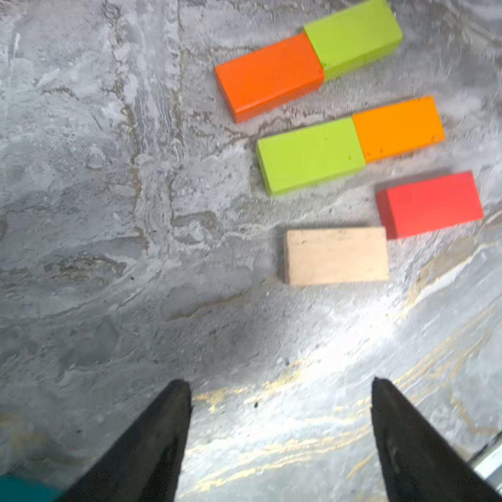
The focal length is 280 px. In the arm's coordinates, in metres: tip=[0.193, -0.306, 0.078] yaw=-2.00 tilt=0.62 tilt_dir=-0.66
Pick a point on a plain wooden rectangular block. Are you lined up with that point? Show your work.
Plain wooden rectangular block: at (336, 256)
Spot straight below the gripper: (263, 347)
Gap right in the picture: about 0.041 m
Gap up in the picture: about 0.048 m
Picture right, in the arm's axes = (cos(yaw), sin(yaw)) = (cos(-2.00), sin(-2.00)) = (-0.416, -0.909)
Picture up, in the arm's axes = (-sin(yaw), cos(yaw)) = (0.909, -0.416)
Move = gap right * picture right + gap up * picture up = 0.041 * (-0.416, -0.909) + 0.048 * (0.909, -0.416) = (0.027, -0.057) m
Target = tip + move = (0.193, -0.306) + (0.027, -0.057) = (0.220, -0.363) m
Distance to move = sqrt(0.027^2 + (-0.057)^2) = 0.063 m
Lined up (within 0.02 m)? 0.063 >= 0.02, so no
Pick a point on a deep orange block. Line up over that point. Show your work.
Deep orange block: at (270, 79)
Spot straight below the gripper: (263, 347)
Gap right in the picture: about 0.001 m
Gap up in the picture: about 0.146 m
Picture right, in the arm's axes = (cos(yaw), sin(yaw)) = (cos(-2.00), sin(-2.00)) = (-0.416, -0.909)
Picture up, in the arm's axes = (-sin(yaw), cos(yaw)) = (0.909, -0.416)
Move = gap right * picture right + gap up * picture up = 0.001 * (-0.416, -0.909) + 0.146 * (0.909, -0.416) = (0.132, -0.062) m
Target = tip + move = (0.193, -0.306) + (0.132, -0.062) = (0.325, -0.368) m
Distance to move = sqrt(0.132^2 + (-0.062)^2) = 0.146 m
Lined up before moving (within 0.02 m)? 0.146 >= 0.02, so no
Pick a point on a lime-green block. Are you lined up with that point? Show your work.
Lime-green block: at (309, 157)
Spot straight below the gripper: (263, 347)
Gap right in the picture: about 0.025 m
Gap up in the picture: about 0.102 m
Picture right, in the arm's axes = (cos(yaw), sin(yaw)) = (cos(-2.00), sin(-2.00)) = (-0.416, -0.909)
Picture up, in the arm's axes = (-sin(yaw), cos(yaw)) = (0.909, -0.416)
Move = gap right * picture right + gap up * picture up = 0.025 * (-0.416, -0.909) + 0.102 * (0.909, -0.416) = (0.082, -0.065) m
Target = tip + move = (0.193, -0.306) + (0.082, -0.065) = (0.275, -0.371) m
Distance to move = sqrt(0.082^2 + (-0.065)^2) = 0.105 m
Lined up (within 0.02 m)? 0.105 >= 0.02, so no
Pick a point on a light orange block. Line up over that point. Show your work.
Light orange block: at (399, 128)
Spot straight below the gripper: (263, 347)
Gap right in the picture: about 0.082 m
Gap up in the picture: about 0.122 m
Picture right, in the arm's axes = (cos(yaw), sin(yaw)) = (cos(-2.00), sin(-2.00)) = (-0.416, -0.909)
Picture up, in the arm's axes = (-sin(yaw), cos(yaw)) = (0.909, -0.416)
Move = gap right * picture right + gap up * picture up = 0.082 * (-0.416, -0.909) + 0.122 * (0.909, -0.416) = (0.077, -0.125) m
Target = tip + move = (0.193, -0.306) + (0.077, -0.125) = (0.270, -0.431) m
Distance to move = sqrt(0.077^2 + (-0.125)^2) = 0.147 m
Lined up before moving (within 0.02 m)? 0.147 >= 0.02, so no
